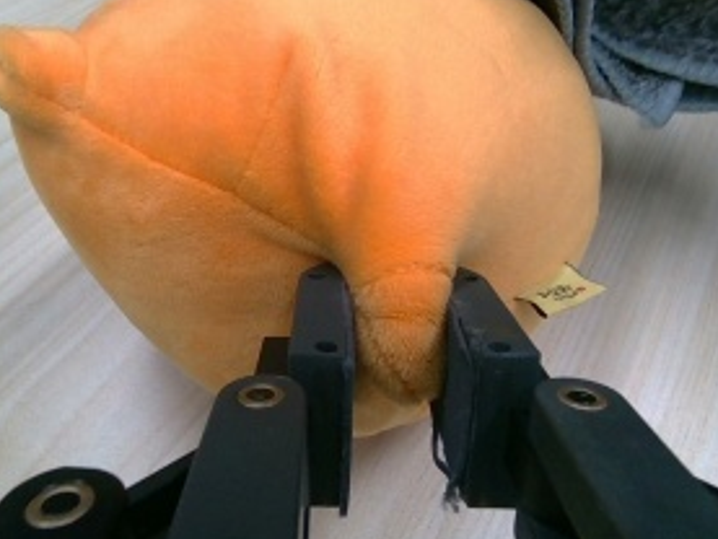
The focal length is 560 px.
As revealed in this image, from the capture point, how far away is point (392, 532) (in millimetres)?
145

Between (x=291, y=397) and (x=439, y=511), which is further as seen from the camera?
(x=439, y=511)

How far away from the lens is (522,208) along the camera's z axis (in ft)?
0.328

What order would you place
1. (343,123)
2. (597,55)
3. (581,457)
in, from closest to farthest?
(581,457), (343,123), (597,55)

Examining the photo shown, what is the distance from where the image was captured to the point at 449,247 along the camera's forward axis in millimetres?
89

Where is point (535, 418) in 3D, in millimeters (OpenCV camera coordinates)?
(22, 19, 70)

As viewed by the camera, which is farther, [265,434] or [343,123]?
[343,123]

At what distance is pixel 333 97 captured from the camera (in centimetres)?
8.8

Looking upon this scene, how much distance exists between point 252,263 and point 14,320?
0.122 m

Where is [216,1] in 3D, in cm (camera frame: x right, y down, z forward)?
(-2.4, -4.4, 9.3)

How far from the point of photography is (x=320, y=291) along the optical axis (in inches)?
3.50

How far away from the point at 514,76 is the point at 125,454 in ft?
0.446

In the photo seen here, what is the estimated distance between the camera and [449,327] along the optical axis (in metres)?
0.086

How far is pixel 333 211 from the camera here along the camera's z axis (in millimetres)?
89

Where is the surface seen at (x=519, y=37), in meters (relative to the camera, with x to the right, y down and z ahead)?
(0.030, -0.044, 0.108)

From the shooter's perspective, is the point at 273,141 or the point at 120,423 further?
the point at 120,423

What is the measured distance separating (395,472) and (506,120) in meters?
0.102

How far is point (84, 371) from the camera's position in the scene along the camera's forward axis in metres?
0.167

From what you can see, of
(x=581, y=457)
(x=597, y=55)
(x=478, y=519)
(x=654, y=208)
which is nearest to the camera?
(x=581, y=457)

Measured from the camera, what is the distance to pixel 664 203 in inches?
9.10

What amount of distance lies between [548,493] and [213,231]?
0.210ft

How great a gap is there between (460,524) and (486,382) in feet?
0.298

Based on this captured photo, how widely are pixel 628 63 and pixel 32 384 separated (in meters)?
0.208
